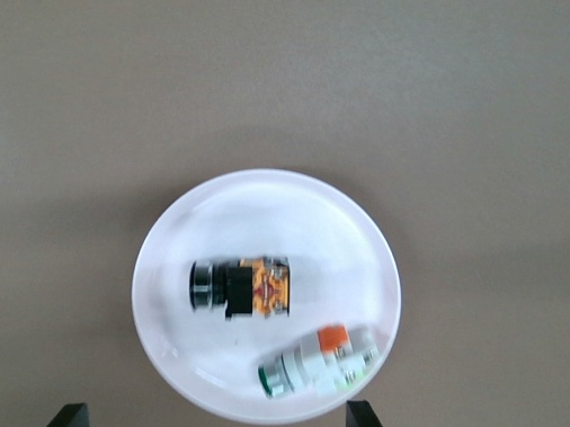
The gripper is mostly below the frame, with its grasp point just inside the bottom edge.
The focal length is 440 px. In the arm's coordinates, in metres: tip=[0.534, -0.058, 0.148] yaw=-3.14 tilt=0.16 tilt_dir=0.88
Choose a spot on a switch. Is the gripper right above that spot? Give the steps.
Switch: at (240, 288)
Spot straight below the gripper: (246, 295)
Offset right in the image: about -0.004 m
Offset up in the image: about 0.005 m
Image right, in the arm's axes = (cos(yaw), sin(yaw)) = (cos(-3.14), sin(-3.14)) = (-1.000, -0.002)
Image up, in the arm's axes = (-sin(yaw), cos(yaw)) = (0.002, -1.000)
Move = offset right * image right + offset up * image up = -0.004 * (-1.000, -0.002) + 0.005 * (0.002, -1.000) = (0.004, -0.005) m
Target = tip + move = (0.534, -0.058) + (0.004, -0.005) = (0.538, -0.063) m
Distance to move = sqrt(0.004^2 + (-0.005)^2) = 0.006 m
Lined up (within 0.02 m)? 0.006 < 0.02, so yes
